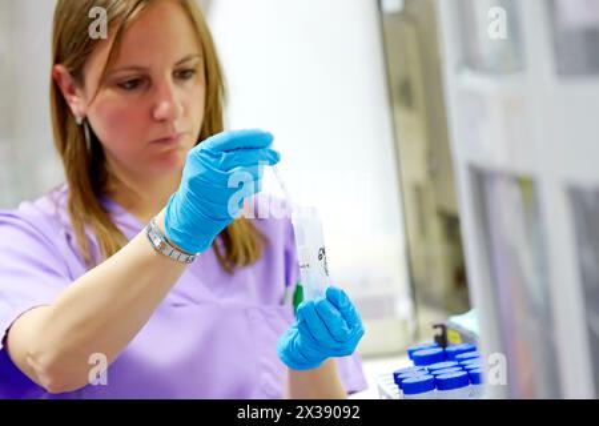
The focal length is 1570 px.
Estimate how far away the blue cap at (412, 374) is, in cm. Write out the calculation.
Opposite edges: (393, 378), (428, 373)
Physical size ≈ 3.5 cm
Apparent size = √((428 - 393)² + (378 - 373)²) = 35 px
Distance from the camera = focal length · physical size / apparent size = 1570 · 3.5 / 35 = 157.0 cm
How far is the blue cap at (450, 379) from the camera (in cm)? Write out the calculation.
Opposite edges: (435, 384), (469, 378)
Physical size ≈ 3.3 cm
Apparent size = √((469 - 435)² + (384 - 378)²) = 35 px
Distance from the camera = focal length · physical size / apparent size = 1570 · 3.3 / 35 = 148.0 cm
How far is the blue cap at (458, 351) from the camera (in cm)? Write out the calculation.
Opposite edges: (446, 356), (474, 345)
Physical size ≈ 3.1 cm
Apparent size = √((474 - 446)² + (356 - 345)²) = 30 px
Distance from the camera = focal length · physical size / apparent size = 1570 · 3.1 / 30 = 162.2 cm
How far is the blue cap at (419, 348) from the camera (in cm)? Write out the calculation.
Opposite edges: (407, 356), (436, 342)
Physical size ≈ 3.4 cm
Apparent size = √((436 - 407)² + (356 - 342)²) = 32 px
Distance from the camera = focal length · physical size / apparent size = 1570 · 3.4 / 32 = 166.8 cm
